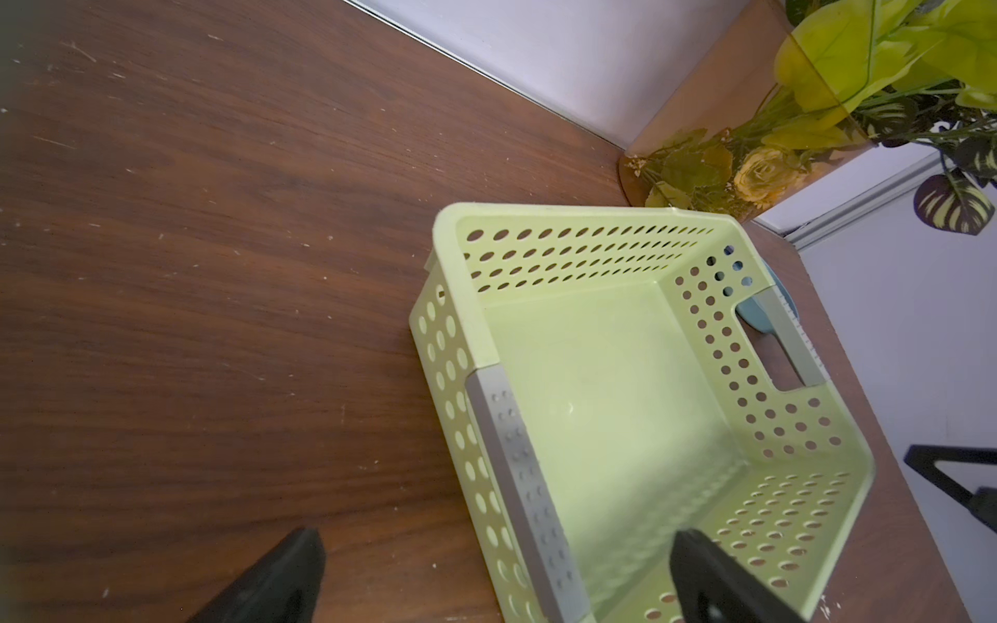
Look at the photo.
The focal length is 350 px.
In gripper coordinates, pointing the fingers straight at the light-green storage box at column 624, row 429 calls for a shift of 9.5cm to the right and 9.1cm down.
